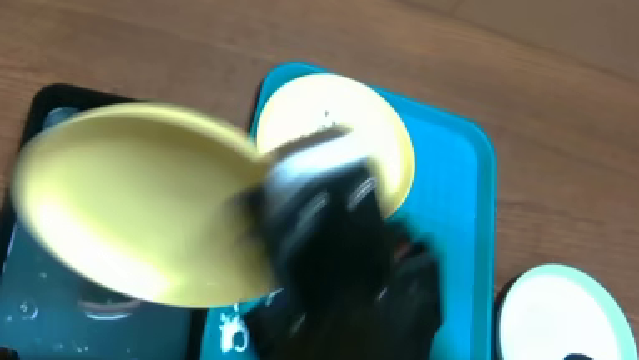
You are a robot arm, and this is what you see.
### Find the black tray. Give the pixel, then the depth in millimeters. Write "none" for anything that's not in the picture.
x=54, y=327, 456 mm

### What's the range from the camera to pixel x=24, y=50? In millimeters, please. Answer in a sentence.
Seen from the camera, pixel x=24, y=50 lies at a depth of 540 mm.

